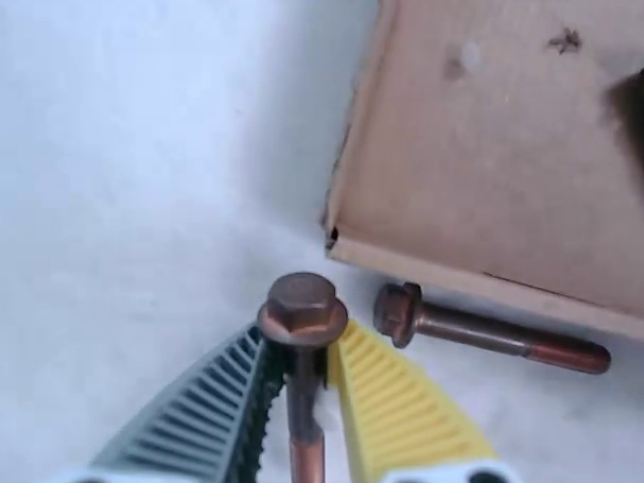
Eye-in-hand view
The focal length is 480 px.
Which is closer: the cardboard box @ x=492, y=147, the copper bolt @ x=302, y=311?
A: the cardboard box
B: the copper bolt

B

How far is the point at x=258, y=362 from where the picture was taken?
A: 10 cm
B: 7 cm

A

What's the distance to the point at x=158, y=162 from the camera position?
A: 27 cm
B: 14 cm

B

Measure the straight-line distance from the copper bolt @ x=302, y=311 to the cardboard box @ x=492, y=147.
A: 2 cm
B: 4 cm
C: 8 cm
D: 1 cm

C

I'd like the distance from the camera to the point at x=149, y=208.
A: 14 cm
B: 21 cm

A

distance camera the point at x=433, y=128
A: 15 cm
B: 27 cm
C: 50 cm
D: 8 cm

A

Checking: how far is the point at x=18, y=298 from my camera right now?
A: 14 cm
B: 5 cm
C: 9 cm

A

